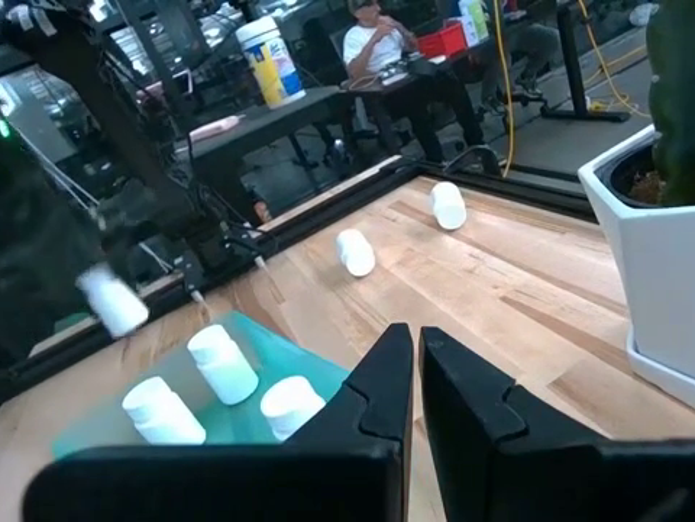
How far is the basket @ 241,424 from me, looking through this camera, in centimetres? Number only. 42.4
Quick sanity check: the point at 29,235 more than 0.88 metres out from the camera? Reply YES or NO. NO
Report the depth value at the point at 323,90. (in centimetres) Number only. 130.7
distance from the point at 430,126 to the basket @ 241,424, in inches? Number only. 120.2
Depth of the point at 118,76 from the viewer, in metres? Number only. 0.592
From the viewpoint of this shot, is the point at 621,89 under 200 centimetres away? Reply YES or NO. NO
